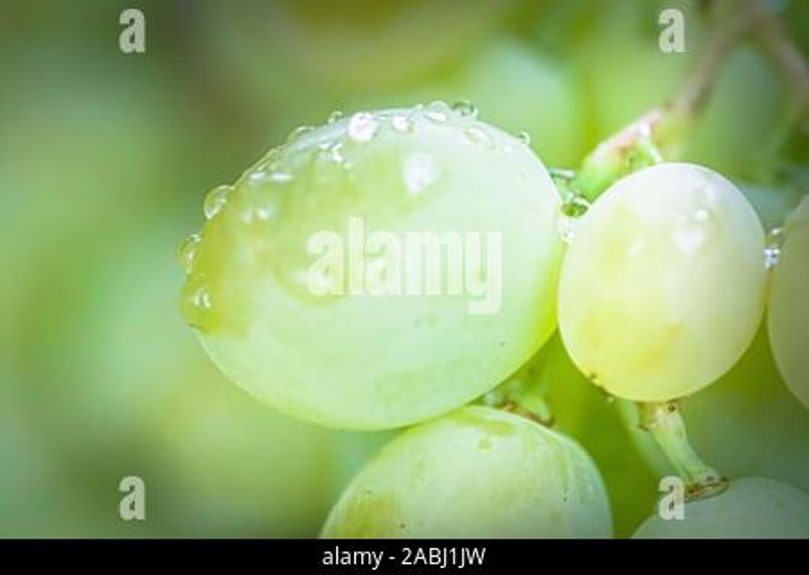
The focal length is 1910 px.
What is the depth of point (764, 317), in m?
0.121
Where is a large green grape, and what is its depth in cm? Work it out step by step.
Position in the image: (340, 299)
Edges: (193, 324), (556, 212)
Span in pixels = √((556 − 193)² + (324 − 212)²) = 380 px
Real span ≈ 2.4 cm
Distance = focal length × real span ÷ span in pixels = 1910 × 2.4 ÷ 380 = 12.1 cm
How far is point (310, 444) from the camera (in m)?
0.126
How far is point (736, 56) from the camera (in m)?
0.130
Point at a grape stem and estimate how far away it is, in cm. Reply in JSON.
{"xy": [680, 450], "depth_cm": 12.3}
